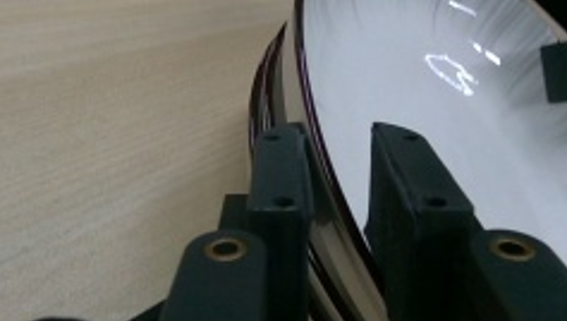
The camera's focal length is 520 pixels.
(1) depth check: point (63, 161) vs point (25, 1), which is farther
Solution: point (25, 1)
(2) distance from camera to point (331, 68), in m? Leave out the unit.
Solution: 0.172
(3) What depth would a depth sensor at the camera report for point (527, 97), in m? Leave out the unit.
Solution: 0.224
